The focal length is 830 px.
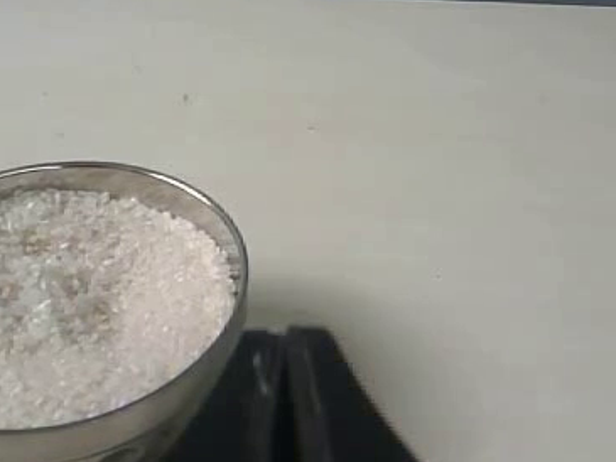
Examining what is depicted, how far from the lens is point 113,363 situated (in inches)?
10.83

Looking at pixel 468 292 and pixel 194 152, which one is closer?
pixel 468 292

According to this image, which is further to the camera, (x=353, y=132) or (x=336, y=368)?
(x=353, y=132)

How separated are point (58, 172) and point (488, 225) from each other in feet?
0.72

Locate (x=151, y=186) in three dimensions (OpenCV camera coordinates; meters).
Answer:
(-0.066, -0.019, 0.347)

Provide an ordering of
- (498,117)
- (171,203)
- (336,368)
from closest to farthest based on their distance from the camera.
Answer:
(336,368), (171,203), (498,117)

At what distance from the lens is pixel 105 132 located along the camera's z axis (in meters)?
0.49

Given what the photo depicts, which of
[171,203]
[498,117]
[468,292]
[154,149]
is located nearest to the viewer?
[171,203]

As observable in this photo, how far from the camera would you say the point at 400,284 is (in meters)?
0.40

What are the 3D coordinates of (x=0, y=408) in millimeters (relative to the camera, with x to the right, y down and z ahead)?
(-94, 54, 259)

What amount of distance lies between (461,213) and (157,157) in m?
0.17

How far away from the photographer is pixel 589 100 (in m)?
0.55

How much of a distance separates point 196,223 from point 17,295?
74mm

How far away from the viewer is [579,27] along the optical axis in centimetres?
63.9

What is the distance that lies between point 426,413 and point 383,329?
4.7 cm

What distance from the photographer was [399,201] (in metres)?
0.45

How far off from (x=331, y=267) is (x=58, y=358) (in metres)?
0.16

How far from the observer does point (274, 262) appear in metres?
0.41

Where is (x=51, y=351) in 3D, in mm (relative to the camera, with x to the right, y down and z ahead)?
(-86, 40, 281)

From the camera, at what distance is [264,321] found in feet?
1.23

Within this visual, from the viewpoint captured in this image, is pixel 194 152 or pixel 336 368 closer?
pixel 336 368

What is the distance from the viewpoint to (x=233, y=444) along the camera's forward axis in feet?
0.28
